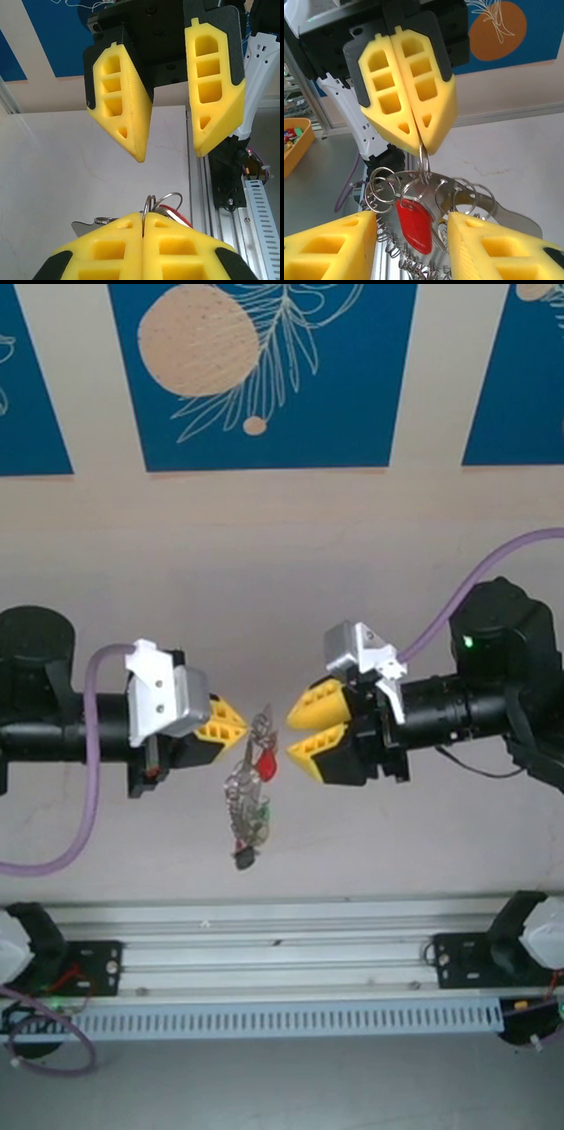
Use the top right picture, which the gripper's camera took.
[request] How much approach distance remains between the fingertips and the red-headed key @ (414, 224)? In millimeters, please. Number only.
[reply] 22
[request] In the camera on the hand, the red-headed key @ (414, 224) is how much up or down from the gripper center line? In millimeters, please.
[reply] down 26
